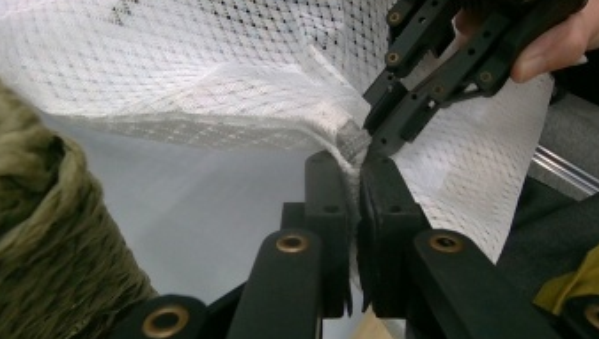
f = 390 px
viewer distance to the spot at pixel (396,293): 0.08 m
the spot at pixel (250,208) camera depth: 0.19 m
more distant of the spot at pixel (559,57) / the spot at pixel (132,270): the spot at pixel (559,57)
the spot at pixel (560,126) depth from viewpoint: 1.32 m
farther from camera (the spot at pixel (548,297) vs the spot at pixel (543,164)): the spot at pixel (543,164)
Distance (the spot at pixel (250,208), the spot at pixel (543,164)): 1.31 m
